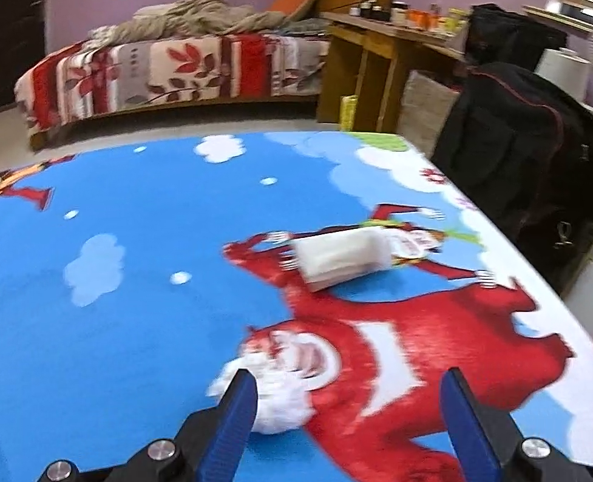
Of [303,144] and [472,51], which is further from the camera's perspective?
[472,51]

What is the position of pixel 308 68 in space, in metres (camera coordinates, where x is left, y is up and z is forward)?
(-0.044, 1.044, 2.092)

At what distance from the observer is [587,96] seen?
31.74 inches

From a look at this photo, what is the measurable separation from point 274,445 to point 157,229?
8.31 inches

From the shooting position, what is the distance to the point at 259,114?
2315 mm

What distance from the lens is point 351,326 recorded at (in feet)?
0.786

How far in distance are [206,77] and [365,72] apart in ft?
3.016

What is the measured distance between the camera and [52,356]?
0.201 metres

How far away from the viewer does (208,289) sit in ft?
0.850

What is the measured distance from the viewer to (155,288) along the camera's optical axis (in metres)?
0.257

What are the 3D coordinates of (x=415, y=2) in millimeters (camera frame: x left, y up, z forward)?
(-608, 1378, 1735)

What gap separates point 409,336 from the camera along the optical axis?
0.234m

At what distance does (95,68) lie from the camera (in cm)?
173.2

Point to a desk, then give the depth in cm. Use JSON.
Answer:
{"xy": [381, 49], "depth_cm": 141.6}

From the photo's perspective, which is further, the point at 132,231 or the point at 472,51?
the point at 472,51

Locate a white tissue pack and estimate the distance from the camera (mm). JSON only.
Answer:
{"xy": [342, 258], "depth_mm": 261}

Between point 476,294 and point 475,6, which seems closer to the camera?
point 476,294

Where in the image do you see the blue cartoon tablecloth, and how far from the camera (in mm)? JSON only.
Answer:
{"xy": [77, 371], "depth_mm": 195}

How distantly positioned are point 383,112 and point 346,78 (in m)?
0.712

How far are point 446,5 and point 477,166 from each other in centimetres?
122.2

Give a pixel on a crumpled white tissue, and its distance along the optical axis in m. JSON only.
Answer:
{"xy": [278, 404], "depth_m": 0.165}

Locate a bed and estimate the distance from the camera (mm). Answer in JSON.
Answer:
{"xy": [169, 67], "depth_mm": 1876}
